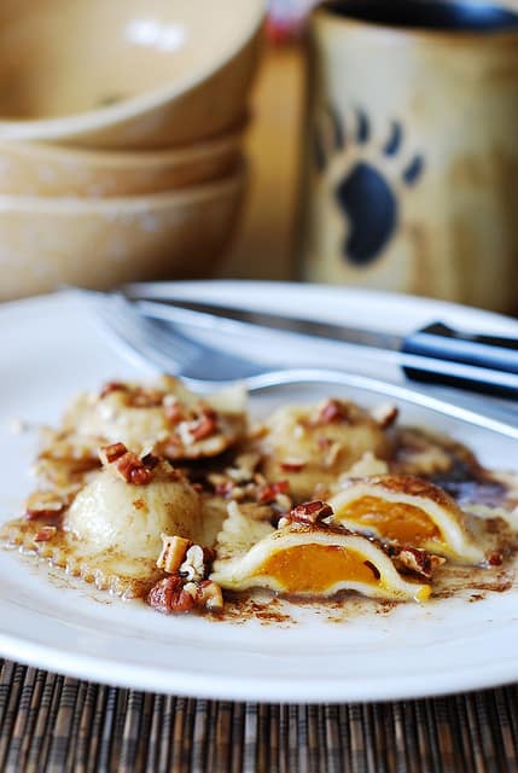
[INFO] direct distance the orange pumpkin filling at x=316, y=568–point x=57, y=172: 221 millimetres
[INFO] the orange pumpkin filling at x=316, y=568 depth estimate: 417 millimetres
[INFO] depth at point x=22, y=259: 596 millimetres
